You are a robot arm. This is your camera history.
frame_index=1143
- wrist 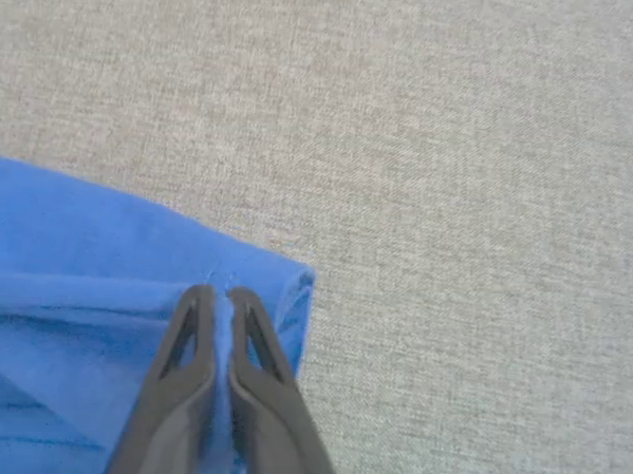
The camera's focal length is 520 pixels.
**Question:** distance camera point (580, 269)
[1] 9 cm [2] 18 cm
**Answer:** 2

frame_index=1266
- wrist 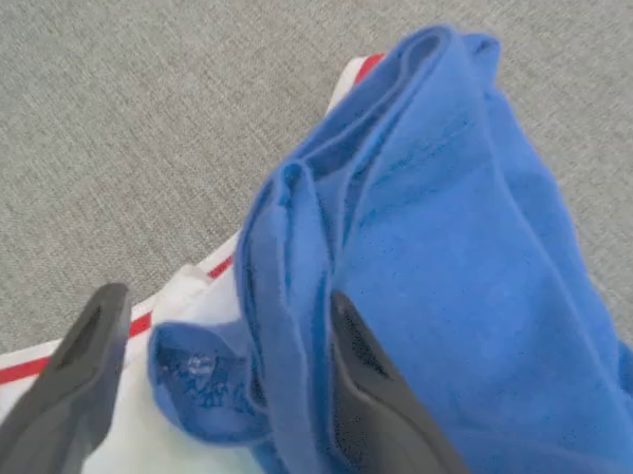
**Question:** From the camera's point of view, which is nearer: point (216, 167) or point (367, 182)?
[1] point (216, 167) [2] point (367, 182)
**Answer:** 2

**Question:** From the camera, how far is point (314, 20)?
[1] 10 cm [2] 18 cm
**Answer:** 2

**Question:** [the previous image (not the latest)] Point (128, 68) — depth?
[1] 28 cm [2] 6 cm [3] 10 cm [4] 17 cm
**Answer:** 4

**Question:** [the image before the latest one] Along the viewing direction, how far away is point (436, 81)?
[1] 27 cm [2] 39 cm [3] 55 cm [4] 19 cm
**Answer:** 4

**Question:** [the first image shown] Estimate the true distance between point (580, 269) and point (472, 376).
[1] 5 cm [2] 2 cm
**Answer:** 1

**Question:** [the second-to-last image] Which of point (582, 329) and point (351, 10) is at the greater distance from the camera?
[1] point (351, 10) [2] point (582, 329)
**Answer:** 1

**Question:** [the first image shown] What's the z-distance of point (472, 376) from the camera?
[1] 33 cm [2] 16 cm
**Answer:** 2

